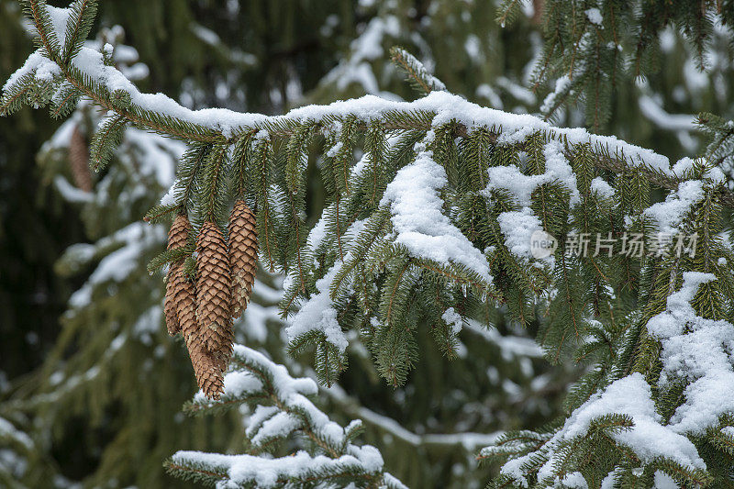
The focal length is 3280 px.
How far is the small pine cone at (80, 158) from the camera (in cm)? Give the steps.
Endpoints: (75, 125), (87, 192)
Real span ≈ 12.1 cm
Apparent span = √((87 - 75)² + (192 - 125)²) = 68 px
Distance from the camera = focal length · real span / apparent span = 3280 · 12.1 / 68 = 583.6 cm
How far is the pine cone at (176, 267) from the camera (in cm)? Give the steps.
Endpoints: (181, 212), (169, 335)
Real span ≈ 11.8 cm
Apparent span = √((181 - 169)² + (335 - 212)²) = 124 px
Distance from the camera = focal length · real span / apparent span = 3280 · 11.8 / 124 = 312.1 cm
